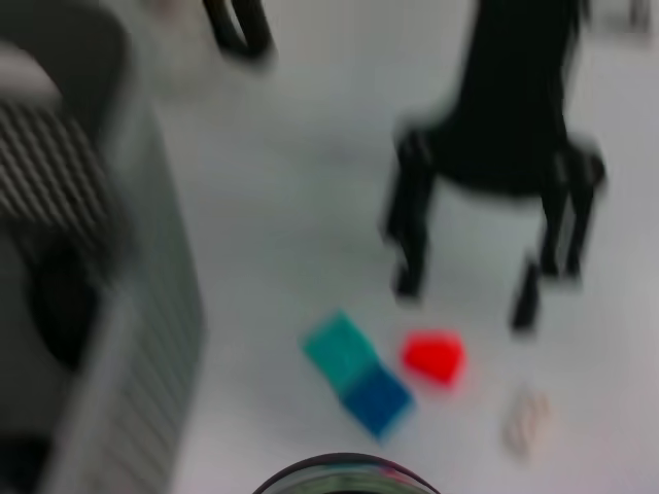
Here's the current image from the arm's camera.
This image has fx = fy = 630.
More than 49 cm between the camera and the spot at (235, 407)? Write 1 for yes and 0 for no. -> 0
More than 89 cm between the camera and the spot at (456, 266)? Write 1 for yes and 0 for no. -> 0
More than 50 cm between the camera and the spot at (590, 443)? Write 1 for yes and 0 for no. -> 0
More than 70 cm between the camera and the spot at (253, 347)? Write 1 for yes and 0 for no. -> 0
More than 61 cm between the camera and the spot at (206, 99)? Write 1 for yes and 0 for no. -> 0
